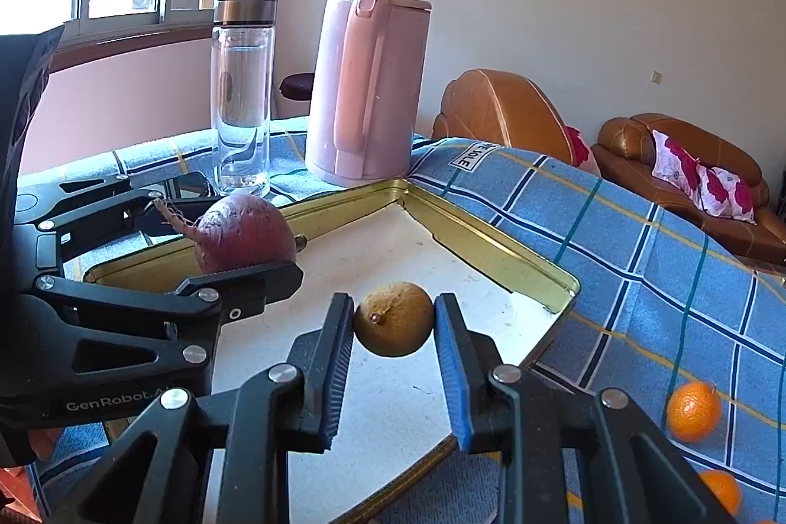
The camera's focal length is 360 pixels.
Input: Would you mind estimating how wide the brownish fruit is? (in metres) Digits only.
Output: 0.027
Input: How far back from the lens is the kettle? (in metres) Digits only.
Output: 0.331
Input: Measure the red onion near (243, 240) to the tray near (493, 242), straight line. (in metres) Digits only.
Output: 0.203
